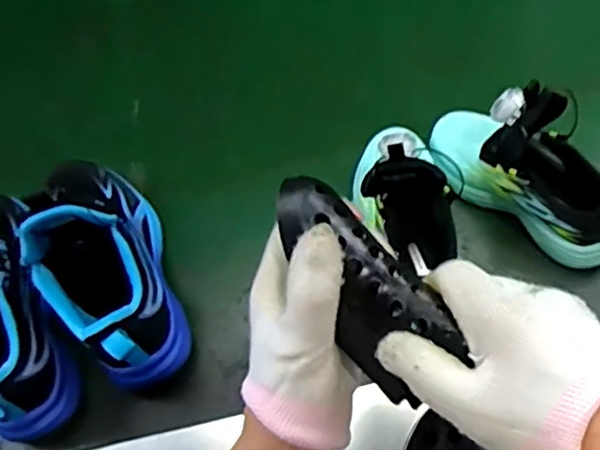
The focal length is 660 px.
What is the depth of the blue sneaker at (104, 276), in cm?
53.5
